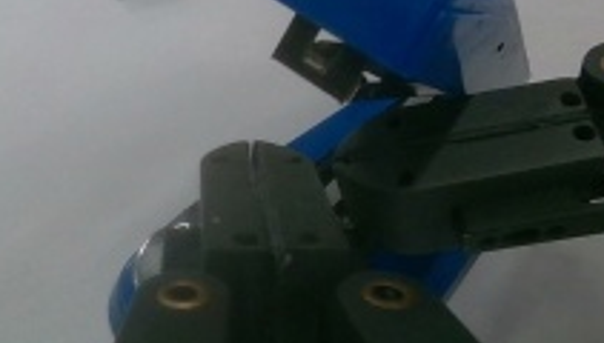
Please tell me whether point (x=70, y=207) or point (x=551, y=247) is farther from the camera. Point (x=551, y=247).
What is the depth value of point (x=64, y=227)? 5.9in.
Tell me how far into the scene point (x=87, y=75) sits, measured from the camera. 7.3in.
What is the depth value of point (x=267, y=132)? 7.4in.
What's the camera depth reading for point (x=15, y=210)? 5.9in.
In three-dimensional space, how far apart are point (x=87, y=75) and point (x=267, y=132)? 2.3in.
